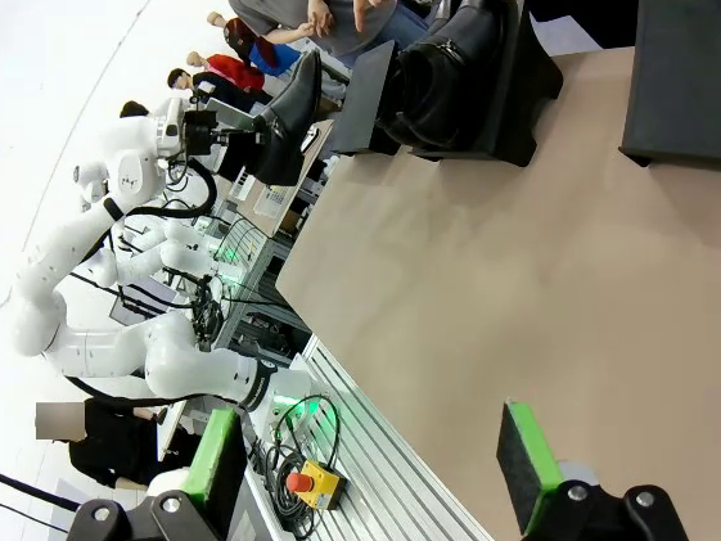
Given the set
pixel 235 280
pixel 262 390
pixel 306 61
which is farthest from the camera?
pixel 235 280

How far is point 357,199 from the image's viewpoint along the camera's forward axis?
1.010m

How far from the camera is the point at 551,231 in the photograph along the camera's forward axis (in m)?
0.505

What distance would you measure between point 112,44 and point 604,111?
12.797 feet

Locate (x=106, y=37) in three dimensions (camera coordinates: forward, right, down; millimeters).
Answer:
(3100, -2078, -1944)

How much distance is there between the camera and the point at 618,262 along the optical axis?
410 millimetres

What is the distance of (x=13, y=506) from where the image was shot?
1935mm

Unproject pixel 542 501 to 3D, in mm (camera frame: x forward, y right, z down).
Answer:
(94, 43, 54)

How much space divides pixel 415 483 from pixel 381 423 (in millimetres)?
165

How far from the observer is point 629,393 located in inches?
13.61

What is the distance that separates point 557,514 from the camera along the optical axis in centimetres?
8.5

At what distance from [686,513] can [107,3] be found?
14.347 ft

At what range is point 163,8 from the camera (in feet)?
10.642

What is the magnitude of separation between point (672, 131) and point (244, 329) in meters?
2.596

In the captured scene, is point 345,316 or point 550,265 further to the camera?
point 345,316

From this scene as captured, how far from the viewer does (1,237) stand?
3006 millimetres

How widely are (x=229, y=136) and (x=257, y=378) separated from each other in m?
0.540

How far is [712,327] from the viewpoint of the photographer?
0.989 ft

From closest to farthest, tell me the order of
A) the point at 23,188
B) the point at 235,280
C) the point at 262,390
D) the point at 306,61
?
the point at 306,61, the point at 262,390, the point at 235,280, the point at 23,188

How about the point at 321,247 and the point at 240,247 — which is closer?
the point at 321,247

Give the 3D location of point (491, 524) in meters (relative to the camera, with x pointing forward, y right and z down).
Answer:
(0.395, 0.129, 0.247)

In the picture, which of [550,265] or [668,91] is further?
[550,265]

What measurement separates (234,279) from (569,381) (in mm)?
2005
